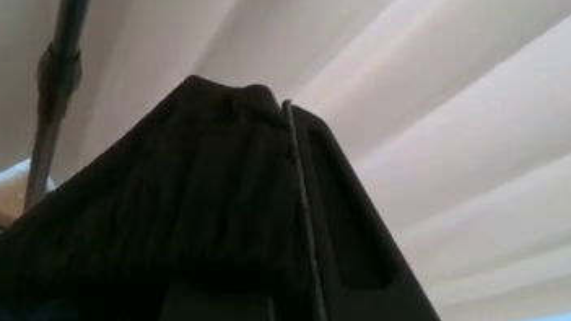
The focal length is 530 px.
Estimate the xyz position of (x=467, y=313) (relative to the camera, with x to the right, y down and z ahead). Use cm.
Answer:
(41.2, 35.0, 124.8)

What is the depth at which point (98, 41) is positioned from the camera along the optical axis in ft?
2.188

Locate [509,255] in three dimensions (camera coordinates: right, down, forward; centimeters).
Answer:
(39.2, 16.7, 96.9)

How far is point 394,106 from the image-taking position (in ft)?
2.228

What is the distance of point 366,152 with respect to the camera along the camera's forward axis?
0.776 meters

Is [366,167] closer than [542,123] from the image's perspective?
No

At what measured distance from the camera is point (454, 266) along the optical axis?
1.050 meters

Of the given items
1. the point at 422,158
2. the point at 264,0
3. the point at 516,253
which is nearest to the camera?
the point at 264,0

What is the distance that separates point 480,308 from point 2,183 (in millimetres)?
1100

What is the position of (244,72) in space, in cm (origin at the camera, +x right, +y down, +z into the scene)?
(-5.5, -11.4, 68.1)

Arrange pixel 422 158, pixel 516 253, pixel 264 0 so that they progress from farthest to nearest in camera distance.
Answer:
pixel 516 253 → pixel 422 158 → pixel 264 0

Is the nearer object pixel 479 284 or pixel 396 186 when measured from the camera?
pixel 396 186

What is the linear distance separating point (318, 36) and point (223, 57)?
0.520 ft

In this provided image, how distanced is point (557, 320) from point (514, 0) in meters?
0.844

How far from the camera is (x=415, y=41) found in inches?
22.73

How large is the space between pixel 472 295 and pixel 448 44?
753mm

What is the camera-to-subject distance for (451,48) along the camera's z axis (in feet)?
1.873

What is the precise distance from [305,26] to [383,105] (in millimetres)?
161

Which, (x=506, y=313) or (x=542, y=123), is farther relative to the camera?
(x=506, y=313)

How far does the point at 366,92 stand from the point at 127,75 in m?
0.336

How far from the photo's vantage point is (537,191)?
781 millimetres

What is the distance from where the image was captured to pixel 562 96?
1.940 ft

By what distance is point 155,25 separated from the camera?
2.082 ft
